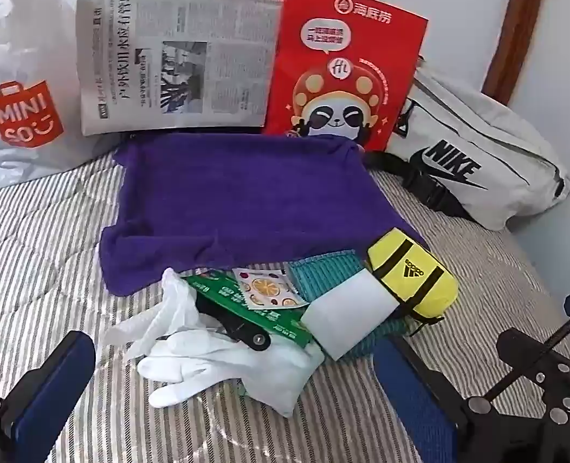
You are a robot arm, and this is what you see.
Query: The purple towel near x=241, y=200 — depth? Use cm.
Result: 41.9
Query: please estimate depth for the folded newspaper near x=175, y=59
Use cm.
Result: 38.2
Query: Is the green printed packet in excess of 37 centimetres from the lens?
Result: No
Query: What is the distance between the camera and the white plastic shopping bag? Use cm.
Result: 23.6
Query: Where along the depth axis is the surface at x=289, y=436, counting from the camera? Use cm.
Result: 23.4
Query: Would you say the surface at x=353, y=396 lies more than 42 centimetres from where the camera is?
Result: No
